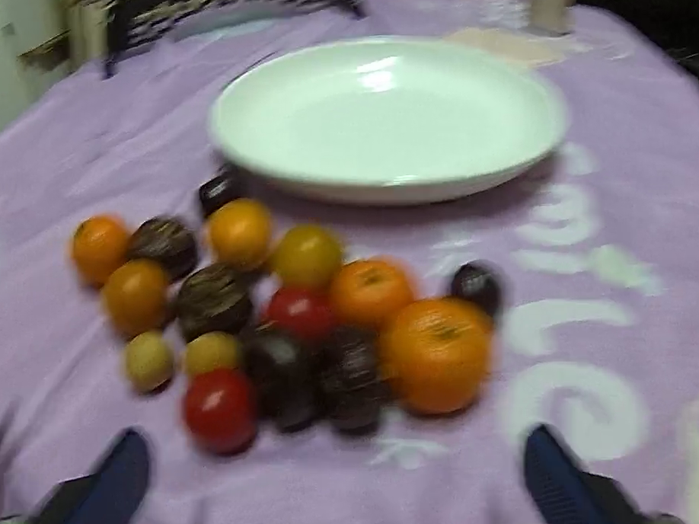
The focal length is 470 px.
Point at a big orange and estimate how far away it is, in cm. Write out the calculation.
Position in the image: (435, 347)
Edge pixels: (435, 298), (435, 414)
Span in pixels = 414 - 298 = 116 px
True span ~ 4.5 cm
Distance = focal length * true span / span in pixels = 470 * 4.5 / 116 = 18.2 cm
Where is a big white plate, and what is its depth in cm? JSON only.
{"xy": [384, 120], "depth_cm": 34.6}
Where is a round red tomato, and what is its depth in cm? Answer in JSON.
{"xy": [220, 399], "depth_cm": 16.8}
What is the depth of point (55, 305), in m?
0.245
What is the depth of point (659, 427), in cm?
16.2
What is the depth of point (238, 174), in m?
0.312
